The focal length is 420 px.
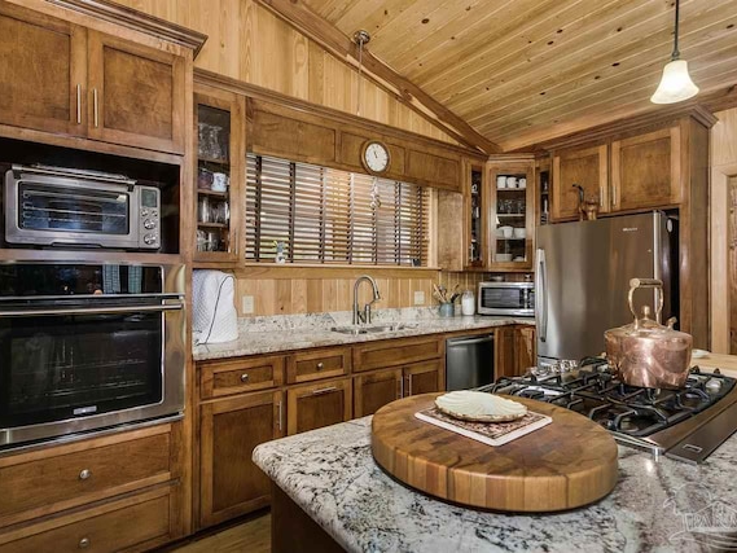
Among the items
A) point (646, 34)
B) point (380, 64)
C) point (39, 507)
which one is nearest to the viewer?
point (39, 507)

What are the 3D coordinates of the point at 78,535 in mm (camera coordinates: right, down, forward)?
(-1224, 1092, 1772)

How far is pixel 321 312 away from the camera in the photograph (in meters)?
3.26

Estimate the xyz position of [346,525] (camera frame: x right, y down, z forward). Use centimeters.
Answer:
(-3, 37, 62)

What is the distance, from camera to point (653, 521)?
612 millimetres

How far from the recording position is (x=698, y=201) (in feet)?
10.2

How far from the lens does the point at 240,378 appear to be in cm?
224

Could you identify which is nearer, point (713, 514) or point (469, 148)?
point (713, 514)

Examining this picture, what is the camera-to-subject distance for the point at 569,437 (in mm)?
790

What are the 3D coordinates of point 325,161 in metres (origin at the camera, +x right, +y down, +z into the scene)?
(-0.30, -0.82, 2.98)

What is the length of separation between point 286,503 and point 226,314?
174 centimetres

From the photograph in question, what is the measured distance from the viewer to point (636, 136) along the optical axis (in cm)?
323

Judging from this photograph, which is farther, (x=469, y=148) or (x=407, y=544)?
(x=469, y=148)

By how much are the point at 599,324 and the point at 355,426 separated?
274 centimetres

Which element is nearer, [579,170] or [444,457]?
[444,457]

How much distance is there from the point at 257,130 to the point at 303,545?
240 cm

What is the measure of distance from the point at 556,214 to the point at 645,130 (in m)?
0.89

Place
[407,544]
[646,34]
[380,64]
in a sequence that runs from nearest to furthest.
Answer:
[407,544]
[646,34]
[380,64]

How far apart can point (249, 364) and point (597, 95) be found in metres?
3.33

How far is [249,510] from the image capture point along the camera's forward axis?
2.27 meters

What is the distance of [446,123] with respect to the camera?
13.1 feet

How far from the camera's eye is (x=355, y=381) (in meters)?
2.70

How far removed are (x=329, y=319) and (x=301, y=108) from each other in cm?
154
